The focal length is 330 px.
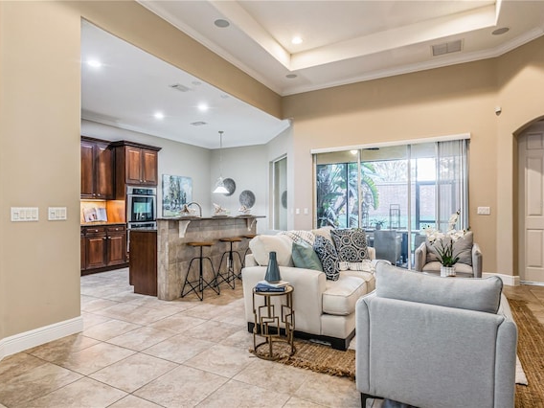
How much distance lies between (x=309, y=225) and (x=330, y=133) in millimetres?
1871

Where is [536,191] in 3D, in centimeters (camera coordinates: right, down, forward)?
(415, -20, 535)

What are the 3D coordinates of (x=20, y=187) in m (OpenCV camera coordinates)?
(-2.15, -0.14, 2.81)

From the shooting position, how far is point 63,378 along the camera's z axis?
2.33 metres

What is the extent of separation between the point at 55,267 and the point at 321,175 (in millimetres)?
4967

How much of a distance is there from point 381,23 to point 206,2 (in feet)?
8.77

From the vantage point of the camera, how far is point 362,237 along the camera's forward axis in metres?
4.30

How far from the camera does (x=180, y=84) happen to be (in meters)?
5.10

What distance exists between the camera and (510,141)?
5.21m

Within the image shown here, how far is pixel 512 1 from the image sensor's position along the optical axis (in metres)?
4.05

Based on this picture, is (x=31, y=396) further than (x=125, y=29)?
No

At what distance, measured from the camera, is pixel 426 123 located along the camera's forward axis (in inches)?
229

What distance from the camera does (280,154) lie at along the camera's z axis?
321 inches

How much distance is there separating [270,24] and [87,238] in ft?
16.1

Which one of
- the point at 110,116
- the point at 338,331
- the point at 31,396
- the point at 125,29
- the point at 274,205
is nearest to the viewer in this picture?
the point at 31,396

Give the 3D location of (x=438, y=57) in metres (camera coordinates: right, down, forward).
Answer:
(2.73, -2.40, 5.57)

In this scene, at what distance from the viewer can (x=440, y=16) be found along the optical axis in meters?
4.87

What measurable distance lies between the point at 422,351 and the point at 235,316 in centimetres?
237

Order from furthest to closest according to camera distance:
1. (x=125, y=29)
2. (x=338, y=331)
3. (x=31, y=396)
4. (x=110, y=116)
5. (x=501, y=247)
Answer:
(x=110, y=116) → (x=501, y=247) → (x=125, y=29) → (x=338, y=331) → (x=31, y=396)

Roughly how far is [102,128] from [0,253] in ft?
16.3

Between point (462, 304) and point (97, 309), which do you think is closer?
point (462, 304)

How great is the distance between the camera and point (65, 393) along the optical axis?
215cm

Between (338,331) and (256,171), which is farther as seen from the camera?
(256,171)
